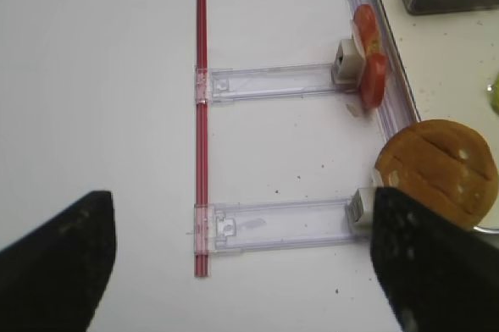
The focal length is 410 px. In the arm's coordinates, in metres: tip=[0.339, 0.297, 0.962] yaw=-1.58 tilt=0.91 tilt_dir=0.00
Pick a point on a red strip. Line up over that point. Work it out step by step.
Red strip: at (201, 259)
Going straight down, the gripper lands at: (244, 309)
Error right in the picture ≈ -0.032 m
Error up in the picture ≈ 0.036 m
Picture right, in the arm's axes = (cos(yaw), sin(yaw)) = (cos(-1.58), sin(-1.58)) = (-0.009, -1.000)
Picture up, in the arm's axes = (-sin(yaw), cos(yaw)) = (1.000, -0.009)
Move = error right × picture right + error up × picture up = -0.032 × (-0.009, -1.000) + 0.036 × (1.000, -0.009) = (0.036, 0.032) m
New position = tip + move = (0.339, 0.297) + (0.036, 0.032) = (0.375, 0.329) m
Length of the move = √(0.036² + 0.032²) = 0.048 m
Lined up before the move (within 0.02 m)? 0.048 ≥ 0.02, so no
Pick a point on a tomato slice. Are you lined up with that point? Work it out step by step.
Tomato slice: at (372, 82)
Going straight down, the gripper lands at: (244, 309)
Error right in the picture ≈ 0.108 m
Error up in the picture ≈ 0.162 m
Picture right, in the arm's axes = (cos(yaw), sin(yaw)) = (cos(-1.58), sin(-1.58)) = (-0.009, -1.000)
Picture up, in the arm's axes = (-sin(yaw), cos(yaw)) = (1.000, -0.009)
Move = error right × picture right + error up × picture up = 0.108 × (-0.009, -1.000) + 0.162 × (1.000, -0.009) = (0.161, -0.109) m
New position = tip + move = (0.339, 0.297) + (0.161, -0.109) = (0.500, 0.188) m
Length of the move = √(0.161² + (-0.109)²) = 0.194 m
Lined up (within 0.02 m)? 0.194 ≥ 0.02, so no
